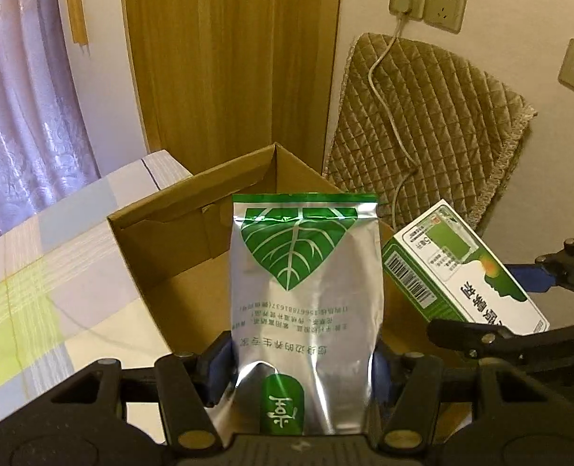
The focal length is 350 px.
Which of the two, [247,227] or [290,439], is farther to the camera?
[247,227]

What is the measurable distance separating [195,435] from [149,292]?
0.38 meters

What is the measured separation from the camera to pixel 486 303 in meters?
0.18

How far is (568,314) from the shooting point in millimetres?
600

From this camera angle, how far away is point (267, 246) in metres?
0.15

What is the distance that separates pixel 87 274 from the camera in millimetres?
424

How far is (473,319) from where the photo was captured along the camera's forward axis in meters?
0.17

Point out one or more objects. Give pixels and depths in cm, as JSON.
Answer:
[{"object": "checked sheet", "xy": [24, 302], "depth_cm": 38.5}, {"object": "open cardboard box", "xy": [175, 217], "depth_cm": 37.2}, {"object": "silver foil pouch", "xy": [305, 302], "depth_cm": 13.8}]

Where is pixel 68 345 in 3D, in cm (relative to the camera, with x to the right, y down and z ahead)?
(-26.4, 12.9, 35.0)

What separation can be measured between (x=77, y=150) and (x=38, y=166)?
0.18m

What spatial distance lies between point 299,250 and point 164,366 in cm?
7.7

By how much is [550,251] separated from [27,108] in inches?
64.80

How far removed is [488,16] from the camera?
48.0 centimetres

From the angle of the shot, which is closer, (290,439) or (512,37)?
(290,439)

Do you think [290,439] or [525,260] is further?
[525,260]

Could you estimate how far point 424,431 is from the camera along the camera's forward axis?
59mm

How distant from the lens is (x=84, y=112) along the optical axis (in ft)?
3.57

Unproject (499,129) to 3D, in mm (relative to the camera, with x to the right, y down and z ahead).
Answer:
(365, -186, 516)
